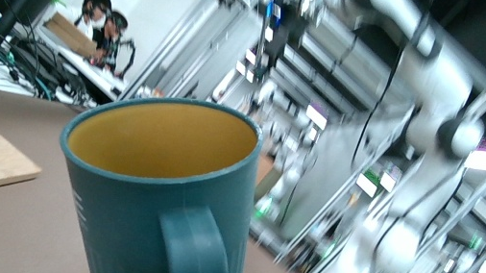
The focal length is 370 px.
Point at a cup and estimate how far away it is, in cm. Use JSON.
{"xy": [162, 169], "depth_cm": 19.1}
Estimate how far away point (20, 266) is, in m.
0.47
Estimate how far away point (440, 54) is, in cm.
83.6
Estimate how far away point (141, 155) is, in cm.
18.4
